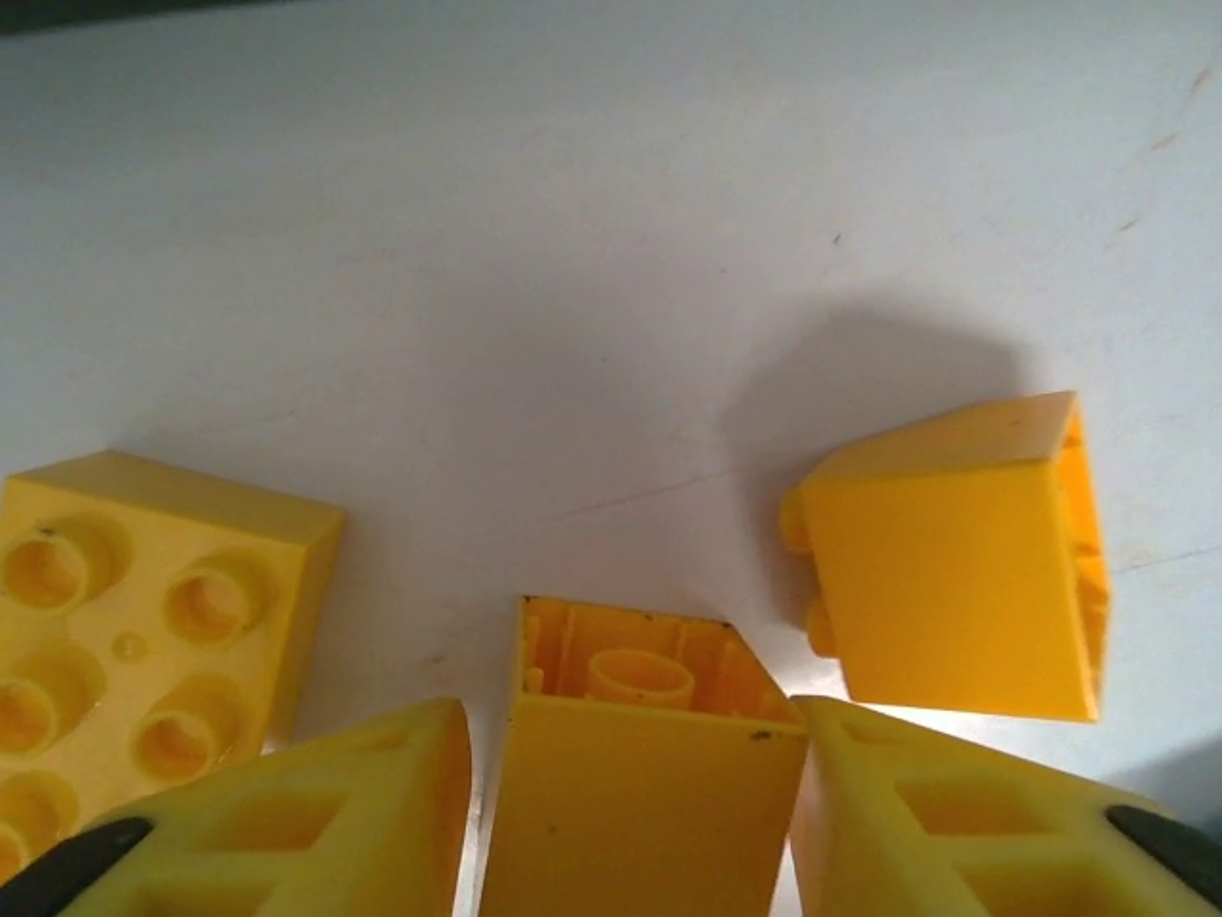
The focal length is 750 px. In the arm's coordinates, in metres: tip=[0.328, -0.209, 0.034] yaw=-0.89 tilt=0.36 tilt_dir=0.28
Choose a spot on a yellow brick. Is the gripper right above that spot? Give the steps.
Yellow brick: pixel (631, 822)
Going straight down, the gripper lands at: (624, 737)
Gap right in the image ≈ -0.001 m
Gap up in the image ≈ -0.003 m
Image right, in the arm's axes = (cos(yaw), sin(yaw)) = (cos(-0.89), sin(-0.89)) = (0.629, -0.777)
Image up, in the arm's axes = (-sin(yaw), cos(yaw)) = (0.777, 0.629)
Move = gap right × image right + gap up × image up = -0.001 × (0.629, -0.777) + (-0.003) × (0.777, 0.629) = (-0.003, -0.001) m
Target = tip + move = (0.328, -0.209) + (-0.003, -0.001) = (0.325, -0.210) m
Length of the move = √((-0.003)² + (-0.001)²) = 0.003 m
Lined up (within 0.02 m)? 0.003 < 0.02, so yes
